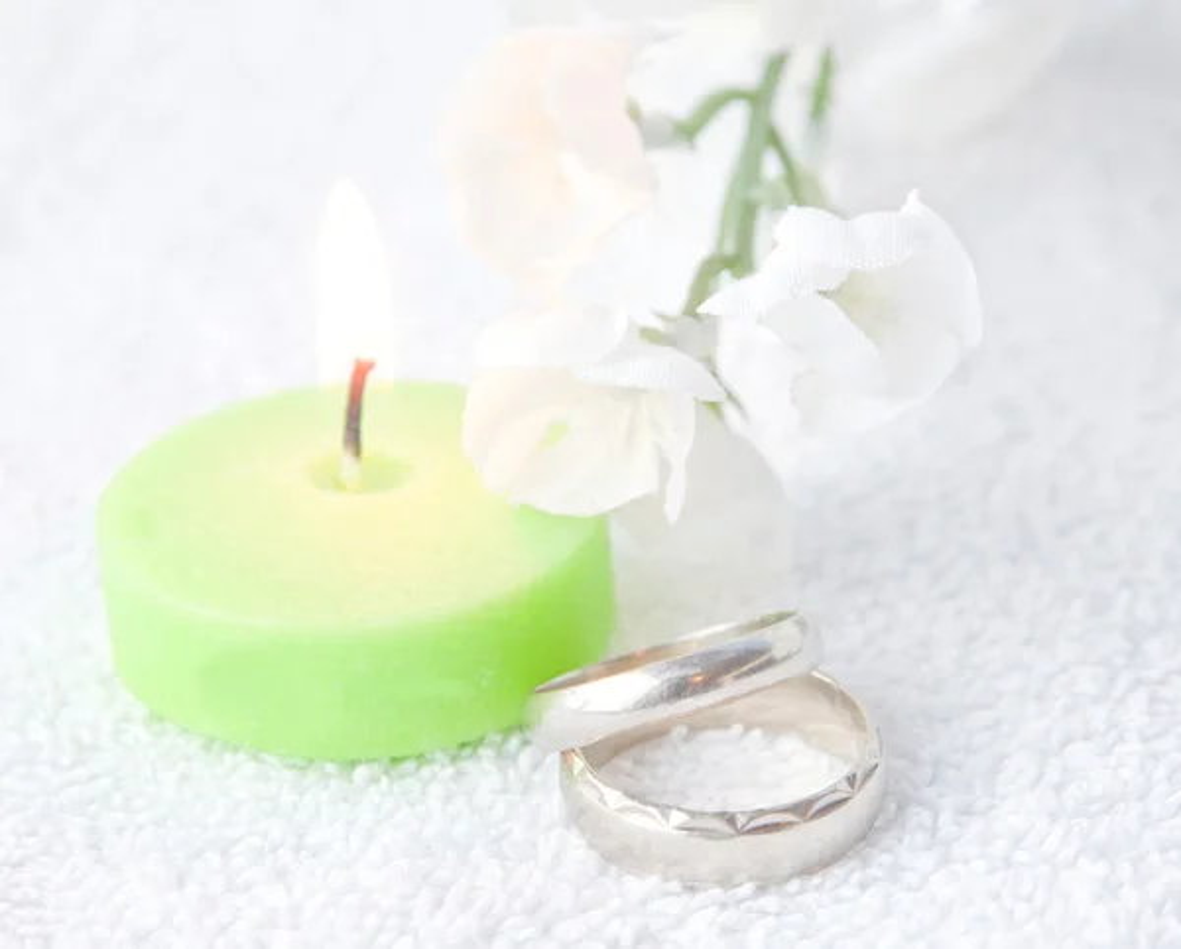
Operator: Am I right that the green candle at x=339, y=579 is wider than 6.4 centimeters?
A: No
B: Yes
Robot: A
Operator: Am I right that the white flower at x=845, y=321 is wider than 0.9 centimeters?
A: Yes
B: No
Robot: A
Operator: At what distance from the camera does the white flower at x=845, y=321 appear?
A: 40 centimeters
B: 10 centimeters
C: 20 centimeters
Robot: C
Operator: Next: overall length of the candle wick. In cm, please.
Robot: 1 centimeter
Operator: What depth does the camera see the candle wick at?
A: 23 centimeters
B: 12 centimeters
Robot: A
